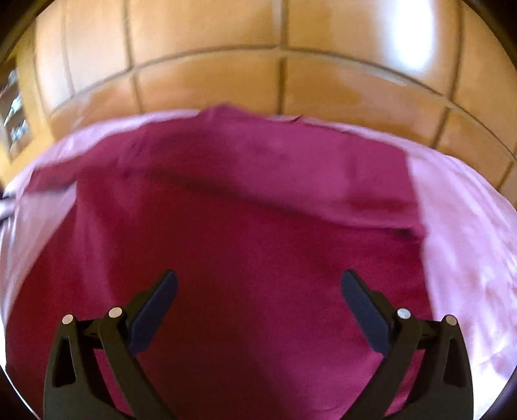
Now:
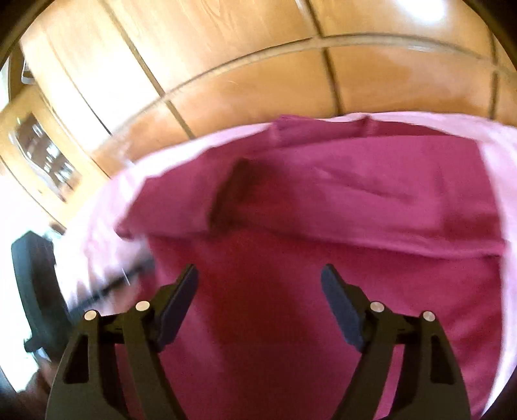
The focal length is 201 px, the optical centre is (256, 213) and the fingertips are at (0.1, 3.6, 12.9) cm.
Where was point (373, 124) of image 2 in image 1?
[302, 123]
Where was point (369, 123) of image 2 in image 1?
[299, 122]
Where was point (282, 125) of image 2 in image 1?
[220, 112]
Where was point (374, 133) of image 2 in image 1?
[299, 126]
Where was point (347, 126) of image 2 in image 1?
[279, 123]
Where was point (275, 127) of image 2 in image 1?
[214, 112]
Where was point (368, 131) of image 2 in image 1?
[296, 125]
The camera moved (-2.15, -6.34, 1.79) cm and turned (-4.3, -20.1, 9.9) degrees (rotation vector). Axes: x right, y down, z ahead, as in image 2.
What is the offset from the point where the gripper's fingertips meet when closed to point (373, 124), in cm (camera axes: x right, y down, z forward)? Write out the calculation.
Match in image 1: (302, 123)
Lens distortion: too large to triangulate
Depth by eye ≈ 22.1 cm
Right of the camera ≈ 16.0 cm
Down from the camera ≈ -12.2 cm
From the fingertips = (right, down, depth) - fingertips = (16.0, -12.2, 22.1) - (0.1, 3.6, 12.9) = (15.9, -15.8, 9.2) cm
Is that point where the fingertips would close? no
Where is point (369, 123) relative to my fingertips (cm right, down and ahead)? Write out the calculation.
Match in image 1: (299, 122)
Lens distortion: too large to triangulate
Depth by eye ≈ 22.4 cm
Right of the camera ≈ 15.6 cm
Down from the camera ≈ -12.4 cm
From the fingertips = (right, down, depth) - fingertips = (15.6, -12.4, 22.4) - (0.1, 3.6, 12.9) = (15.5, -16.0, 9.5) cm
Is that point where the fingertips would close? no
